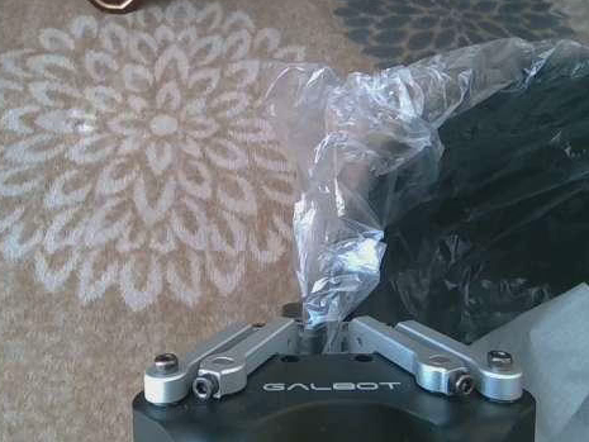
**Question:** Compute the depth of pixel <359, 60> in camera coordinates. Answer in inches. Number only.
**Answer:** 26.6

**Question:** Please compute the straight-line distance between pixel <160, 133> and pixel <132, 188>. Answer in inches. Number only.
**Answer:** 3.1

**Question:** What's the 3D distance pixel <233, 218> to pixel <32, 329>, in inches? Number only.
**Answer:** 8.5

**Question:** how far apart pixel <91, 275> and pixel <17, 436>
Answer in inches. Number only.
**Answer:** 5.8

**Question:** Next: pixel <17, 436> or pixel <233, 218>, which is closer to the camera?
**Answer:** pixel <17, 436>

